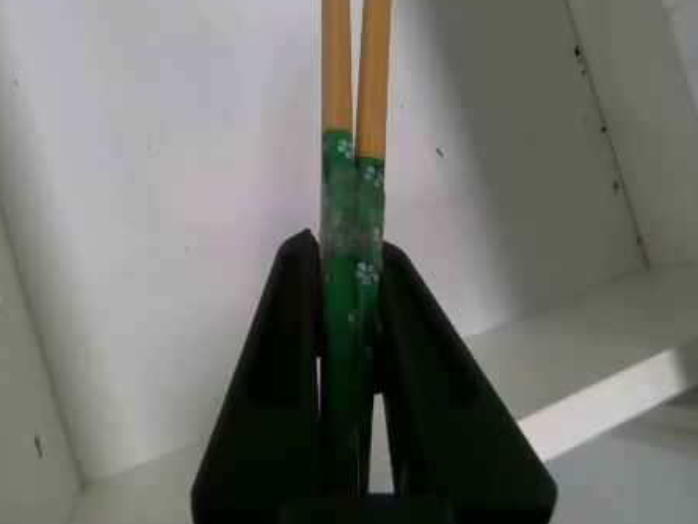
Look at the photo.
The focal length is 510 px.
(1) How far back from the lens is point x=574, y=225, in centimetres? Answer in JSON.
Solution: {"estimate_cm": 35.8}
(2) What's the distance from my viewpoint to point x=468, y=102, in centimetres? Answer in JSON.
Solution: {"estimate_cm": 34.1}
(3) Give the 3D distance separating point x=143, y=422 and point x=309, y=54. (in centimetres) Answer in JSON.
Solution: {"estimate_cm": 23.5}
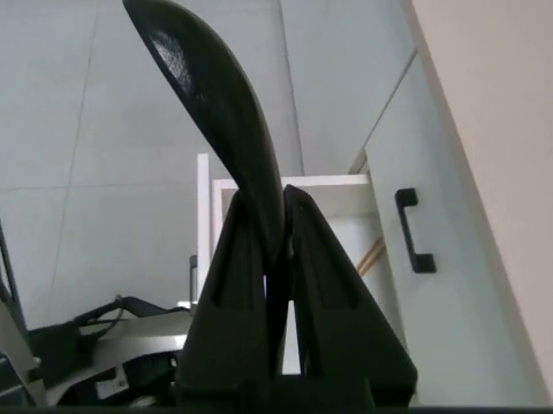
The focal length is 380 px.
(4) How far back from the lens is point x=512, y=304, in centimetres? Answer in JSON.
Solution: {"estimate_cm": 27.8}
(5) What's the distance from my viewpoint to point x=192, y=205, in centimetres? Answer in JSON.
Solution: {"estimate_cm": 110.0}
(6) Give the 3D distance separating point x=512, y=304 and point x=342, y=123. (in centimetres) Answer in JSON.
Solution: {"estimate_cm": 49.5}
